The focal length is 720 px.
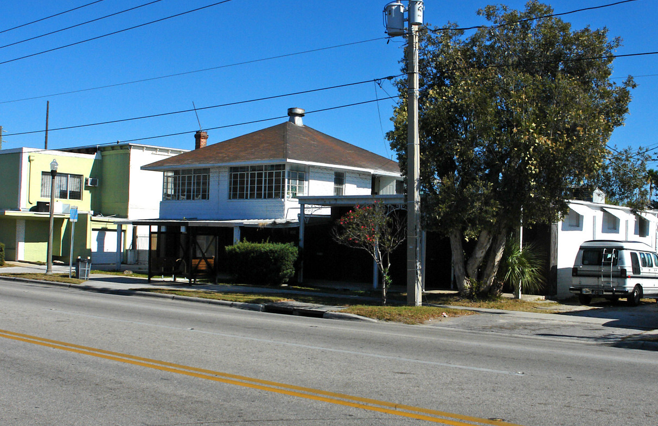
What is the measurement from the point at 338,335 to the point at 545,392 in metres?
6.16

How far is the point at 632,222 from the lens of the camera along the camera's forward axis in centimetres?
2931

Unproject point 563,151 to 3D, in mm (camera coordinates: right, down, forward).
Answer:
(6743, -1760, 20186)

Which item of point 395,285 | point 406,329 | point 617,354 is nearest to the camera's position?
point 617,354

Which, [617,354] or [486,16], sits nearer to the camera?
[617,354]

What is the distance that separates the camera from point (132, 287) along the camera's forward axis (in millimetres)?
26732

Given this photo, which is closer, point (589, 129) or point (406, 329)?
point (406, 329)

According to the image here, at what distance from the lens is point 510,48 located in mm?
22221

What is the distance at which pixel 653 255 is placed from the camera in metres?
24.5

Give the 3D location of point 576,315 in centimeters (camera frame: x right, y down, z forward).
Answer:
(705, 290, 2004)

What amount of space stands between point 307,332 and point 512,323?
616cm

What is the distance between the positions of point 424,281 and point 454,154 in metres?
6.80

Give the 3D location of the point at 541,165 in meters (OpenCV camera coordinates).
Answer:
(6.18, -1.39, 20.46)

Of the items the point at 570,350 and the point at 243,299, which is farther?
the point at 243,299

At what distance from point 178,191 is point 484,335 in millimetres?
23234

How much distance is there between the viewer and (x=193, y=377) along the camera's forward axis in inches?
360

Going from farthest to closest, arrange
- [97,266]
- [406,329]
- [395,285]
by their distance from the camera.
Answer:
[97,266]
[395,285]
[406,329]

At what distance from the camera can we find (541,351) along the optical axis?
40.8 ft

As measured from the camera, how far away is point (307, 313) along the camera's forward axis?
65.6 feet

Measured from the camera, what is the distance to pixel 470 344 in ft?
43.3

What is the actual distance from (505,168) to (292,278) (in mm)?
10077

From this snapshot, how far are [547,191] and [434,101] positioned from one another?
4.39 metres

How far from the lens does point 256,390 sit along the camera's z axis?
8427 millimetres
